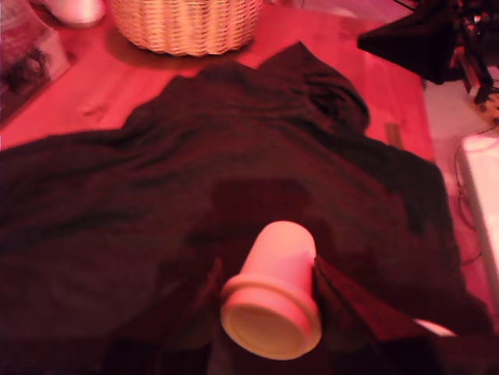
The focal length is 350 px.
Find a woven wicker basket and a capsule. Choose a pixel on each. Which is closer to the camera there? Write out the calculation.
Woven wicker basket: pixel (187, 23), depth ≈ 47.5 cm
Capsule: pixel (275, 291), depth ≈ 10.6 cm
Depths: 10.6 < 47.5
Closer to the camera: capsule
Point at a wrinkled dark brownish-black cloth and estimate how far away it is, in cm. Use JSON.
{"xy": [157, 202], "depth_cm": 33.6}
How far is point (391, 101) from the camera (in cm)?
49.8
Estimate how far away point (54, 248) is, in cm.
30.7
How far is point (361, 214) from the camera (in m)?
0.350
